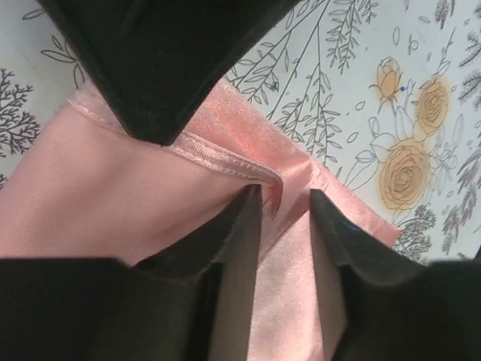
Align with the cloth seen at (94, 191): left or right? Tell me briefly. Left for the cloth seen at (94, 191).
